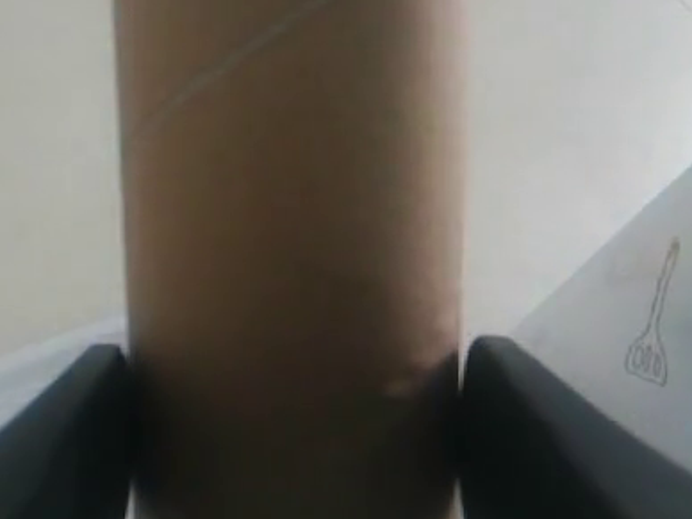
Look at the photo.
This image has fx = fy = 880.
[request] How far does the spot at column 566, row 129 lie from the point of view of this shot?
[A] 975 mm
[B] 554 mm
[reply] B
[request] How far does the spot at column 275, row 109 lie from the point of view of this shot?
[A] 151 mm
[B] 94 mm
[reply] B
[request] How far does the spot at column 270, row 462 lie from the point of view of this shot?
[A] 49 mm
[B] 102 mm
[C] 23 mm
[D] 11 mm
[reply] B
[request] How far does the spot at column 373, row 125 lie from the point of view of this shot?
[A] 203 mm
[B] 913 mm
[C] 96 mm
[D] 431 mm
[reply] C
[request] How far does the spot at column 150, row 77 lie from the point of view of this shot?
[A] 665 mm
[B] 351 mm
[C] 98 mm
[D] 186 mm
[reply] C
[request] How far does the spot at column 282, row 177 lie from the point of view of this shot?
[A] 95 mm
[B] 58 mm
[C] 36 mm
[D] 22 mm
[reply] A
